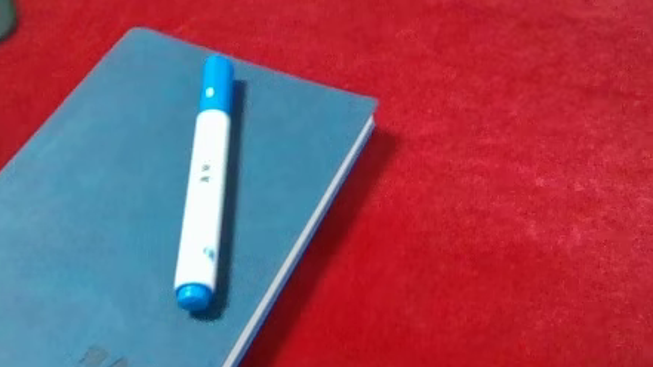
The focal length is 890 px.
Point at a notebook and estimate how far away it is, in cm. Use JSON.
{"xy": [45, 286], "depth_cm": 40.0}
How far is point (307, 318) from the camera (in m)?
0.404
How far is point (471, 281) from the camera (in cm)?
41.4
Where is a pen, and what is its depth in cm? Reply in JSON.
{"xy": [197, 265], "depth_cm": 38.2}
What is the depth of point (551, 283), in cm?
41.2
